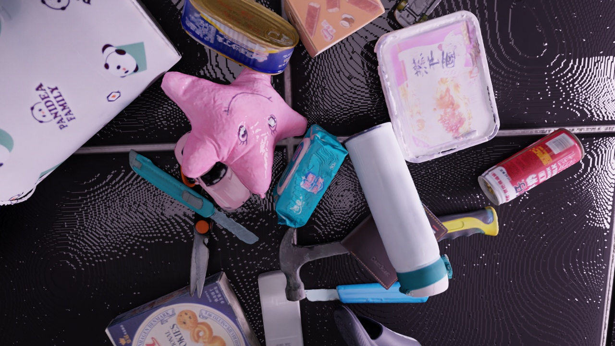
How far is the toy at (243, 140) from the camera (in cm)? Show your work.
Edges: (166, 73), (263, 197)
Actual span across the line of sight ~ 20.0 cm
Span in the image = sqrt((263 - 166)**2 + (197 - 73)**2) = 157 px
Focal length ~ 440 px
Depth = focal length * actual span / span in the image = 440 * 20.0 / 157 = 56.1 cm
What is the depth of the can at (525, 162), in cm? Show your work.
Edges: (484, 193), (578, 139)
Actual span across the line of sight ~ 15.5 cm
Span in the image = sqrt((578 - 484)**2 + (193 - 139)**2) = 108 px
Depth = focal length * actual span / span in the image = 440 * 15.5 / 108 = 63.1 cm
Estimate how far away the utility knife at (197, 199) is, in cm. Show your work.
Edges: (129, 157), (255, 242)
Actual span across the line of sight ~ 20.5 cm
Span in the image = sqrt((255 - 129)**2 + (242 - 157)**2) = 152 px
Depth = focal length * actual span / span in the image = 440 * 20.5 / 152 = 59.3 cm
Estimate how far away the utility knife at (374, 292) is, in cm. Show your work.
Edges: (306, 296), (427, 297)
Actual span across the line of sight ~ 18.5 cm
Span in the image = sqrt((427 - 306)**2 + (297 - 296)**2) = 121 px
Depth = focal length * actual span / span in the image = 440 * 18.5 / 121 = 67.3 cm
